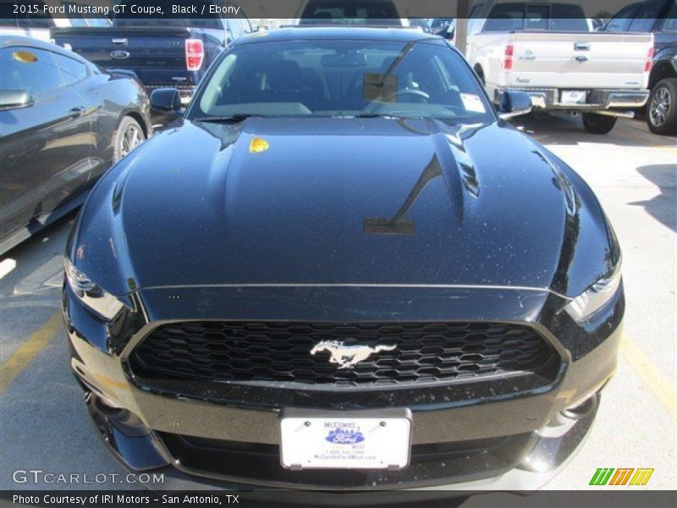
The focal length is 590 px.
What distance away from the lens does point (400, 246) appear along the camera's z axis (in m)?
1.81

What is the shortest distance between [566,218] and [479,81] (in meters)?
1.73

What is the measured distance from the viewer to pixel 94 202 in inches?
88.4

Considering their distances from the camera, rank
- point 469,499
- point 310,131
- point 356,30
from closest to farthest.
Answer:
point 469,499, point 310,131, point 356,30

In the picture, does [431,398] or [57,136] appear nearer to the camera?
[431,398]

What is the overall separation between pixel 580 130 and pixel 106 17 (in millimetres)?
9178

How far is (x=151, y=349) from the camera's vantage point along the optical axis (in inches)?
68.7

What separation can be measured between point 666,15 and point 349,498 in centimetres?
1041

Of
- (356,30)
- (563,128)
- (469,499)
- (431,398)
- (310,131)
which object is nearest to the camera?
(431,398)

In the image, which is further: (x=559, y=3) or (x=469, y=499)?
(x=559, y=3)

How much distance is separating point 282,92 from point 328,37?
2.10ft

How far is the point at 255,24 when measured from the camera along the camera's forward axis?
626 inches

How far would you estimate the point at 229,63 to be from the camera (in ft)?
11.6

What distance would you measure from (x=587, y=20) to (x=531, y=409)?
9475mm

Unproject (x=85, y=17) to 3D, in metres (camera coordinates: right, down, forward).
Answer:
(-5.33, -4.97, 12.51)

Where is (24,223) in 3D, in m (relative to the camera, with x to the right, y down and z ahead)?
(-2.06, -0.20, 3.92)

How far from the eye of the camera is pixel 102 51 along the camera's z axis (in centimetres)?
738

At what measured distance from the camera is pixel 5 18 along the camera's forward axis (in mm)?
11680

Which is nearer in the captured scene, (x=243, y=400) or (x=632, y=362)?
(x=243, y=400)

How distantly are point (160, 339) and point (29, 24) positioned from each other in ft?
40.8

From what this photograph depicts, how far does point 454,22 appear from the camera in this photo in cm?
1305

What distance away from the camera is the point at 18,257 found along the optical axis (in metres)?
4.17

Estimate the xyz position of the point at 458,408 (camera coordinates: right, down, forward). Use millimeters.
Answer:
(337, 434, 1672)
